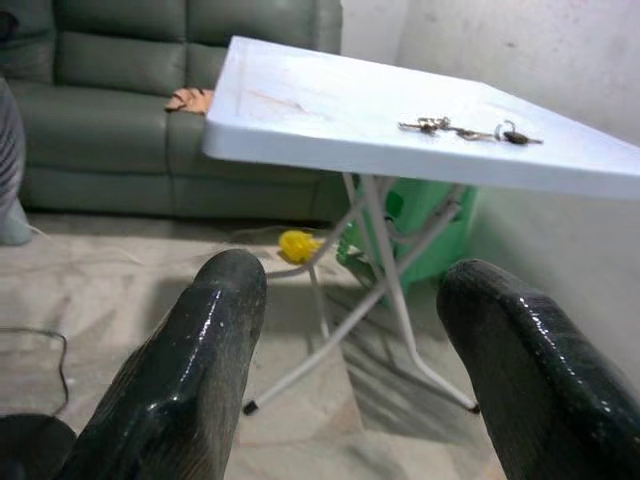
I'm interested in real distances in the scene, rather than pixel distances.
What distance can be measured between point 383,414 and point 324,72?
80.8 cm

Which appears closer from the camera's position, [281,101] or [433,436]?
[281,101]

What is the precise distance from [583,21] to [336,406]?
115.4 cm

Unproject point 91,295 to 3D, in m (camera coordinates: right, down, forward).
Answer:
(-0.663, 0.157, 1.157)

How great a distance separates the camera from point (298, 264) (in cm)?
142.9

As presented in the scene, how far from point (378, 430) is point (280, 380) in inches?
10.16

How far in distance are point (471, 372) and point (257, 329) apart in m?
0.049

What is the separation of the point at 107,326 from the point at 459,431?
3.071ft

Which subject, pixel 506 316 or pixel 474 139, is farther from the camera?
pixel 474 139

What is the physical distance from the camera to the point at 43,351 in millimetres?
978

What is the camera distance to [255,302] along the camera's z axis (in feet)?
0.295

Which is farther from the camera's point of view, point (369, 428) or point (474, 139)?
point (369, 428)

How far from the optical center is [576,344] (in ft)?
0.211

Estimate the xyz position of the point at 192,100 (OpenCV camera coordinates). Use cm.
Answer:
(-46.0, -49.0, 141.9)

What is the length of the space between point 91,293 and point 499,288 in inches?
51.15

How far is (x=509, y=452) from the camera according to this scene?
72 millimetres

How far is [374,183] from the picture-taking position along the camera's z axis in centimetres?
73.6

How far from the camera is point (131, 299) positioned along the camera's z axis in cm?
117.1

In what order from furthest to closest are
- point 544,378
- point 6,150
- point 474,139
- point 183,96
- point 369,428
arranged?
point 183,96, point 369,428, point 474,139, point 6,150, point 544,378

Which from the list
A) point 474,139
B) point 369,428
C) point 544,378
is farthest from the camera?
point 369,428

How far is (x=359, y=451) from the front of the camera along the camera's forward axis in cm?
90.7

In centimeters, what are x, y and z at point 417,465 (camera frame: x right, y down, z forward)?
(20.7, 50.0, 90.2)

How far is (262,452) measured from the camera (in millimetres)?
870
